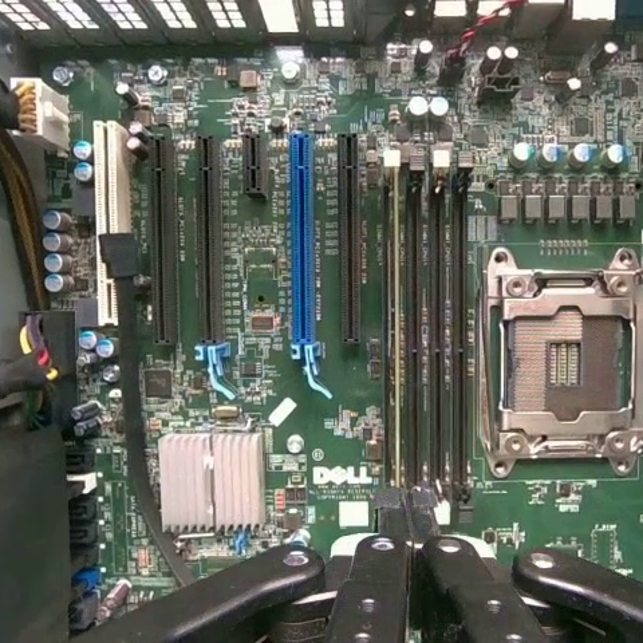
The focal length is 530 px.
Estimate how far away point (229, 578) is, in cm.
9.3
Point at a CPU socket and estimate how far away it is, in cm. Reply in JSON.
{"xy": [563, 354], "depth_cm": 23.7}
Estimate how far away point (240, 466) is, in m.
0.231
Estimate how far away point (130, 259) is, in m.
0.219
